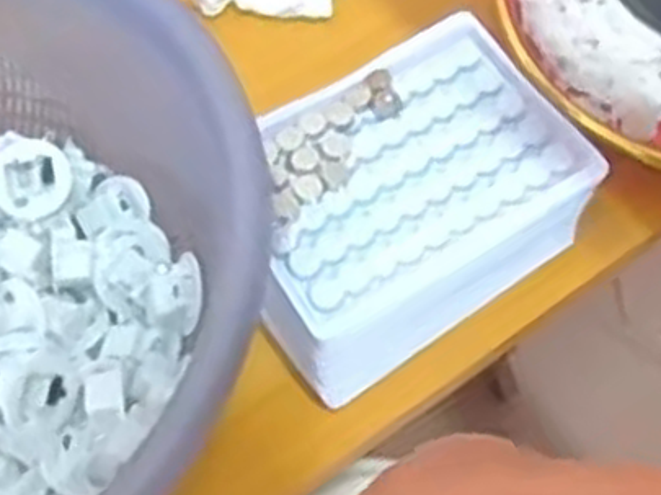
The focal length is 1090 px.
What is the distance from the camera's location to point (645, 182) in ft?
1.57

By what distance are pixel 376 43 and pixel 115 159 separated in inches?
5.84

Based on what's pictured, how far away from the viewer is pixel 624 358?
0.98 meters

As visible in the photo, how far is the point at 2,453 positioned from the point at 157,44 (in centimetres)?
16.0

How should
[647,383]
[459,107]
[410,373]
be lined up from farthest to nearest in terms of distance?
[647,383] > [410,373] > [459,107]

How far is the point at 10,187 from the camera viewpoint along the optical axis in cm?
45.9

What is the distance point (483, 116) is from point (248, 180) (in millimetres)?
112

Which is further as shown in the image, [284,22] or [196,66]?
[284,22]

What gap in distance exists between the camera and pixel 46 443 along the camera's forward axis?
40.5 centimetres

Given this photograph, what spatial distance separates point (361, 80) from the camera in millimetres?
437

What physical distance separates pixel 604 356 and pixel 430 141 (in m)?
0.61

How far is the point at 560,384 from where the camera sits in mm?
964

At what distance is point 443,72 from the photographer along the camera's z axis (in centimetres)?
44.3

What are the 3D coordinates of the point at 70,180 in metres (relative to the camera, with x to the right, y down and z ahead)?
(-0.110, -0.028, 0.465)

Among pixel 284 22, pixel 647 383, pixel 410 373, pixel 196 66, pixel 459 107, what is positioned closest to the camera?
pixel 196 66

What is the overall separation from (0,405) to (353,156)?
0.522ft

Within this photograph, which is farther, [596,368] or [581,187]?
[596,368]

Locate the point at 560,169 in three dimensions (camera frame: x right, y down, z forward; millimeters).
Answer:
(89, -30, 417)

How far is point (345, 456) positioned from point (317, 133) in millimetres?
145

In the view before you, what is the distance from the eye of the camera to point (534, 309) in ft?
1.59

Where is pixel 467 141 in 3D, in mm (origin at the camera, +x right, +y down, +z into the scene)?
(54, -42, 427)

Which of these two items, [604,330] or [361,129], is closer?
[361,129]

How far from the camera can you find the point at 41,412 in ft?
1.34
